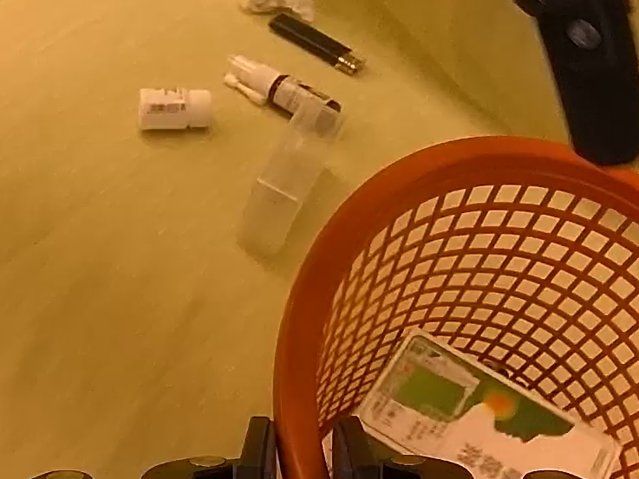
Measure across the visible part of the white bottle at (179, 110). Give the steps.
True size ≈ 4.9 cm
Endpoints: (138, 110), (212, 110)
Apparent size = 212 - 138 = 74 px
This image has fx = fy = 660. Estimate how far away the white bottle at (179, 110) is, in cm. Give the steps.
Distance from the camera = focal length · true size / apparent size = 660 · 4.9 / 74 = 43.7 cm
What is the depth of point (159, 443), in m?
0.313
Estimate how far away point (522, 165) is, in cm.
20.9
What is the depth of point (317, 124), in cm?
42.0
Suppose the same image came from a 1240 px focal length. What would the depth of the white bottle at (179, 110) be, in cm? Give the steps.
Distance from the camera = focal length · true size / apparent size = 1240 · 4.9 / 74 = 82.1 cm
